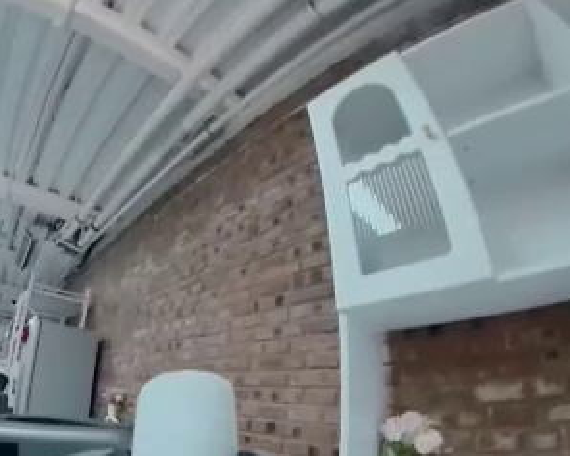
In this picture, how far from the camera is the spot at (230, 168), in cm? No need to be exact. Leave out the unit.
178
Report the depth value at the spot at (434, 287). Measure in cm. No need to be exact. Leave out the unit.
55
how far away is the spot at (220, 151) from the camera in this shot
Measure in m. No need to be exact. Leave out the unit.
1.94
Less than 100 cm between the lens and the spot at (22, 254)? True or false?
False.
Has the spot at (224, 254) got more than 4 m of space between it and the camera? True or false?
False.
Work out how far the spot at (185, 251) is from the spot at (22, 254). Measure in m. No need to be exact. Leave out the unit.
3.02
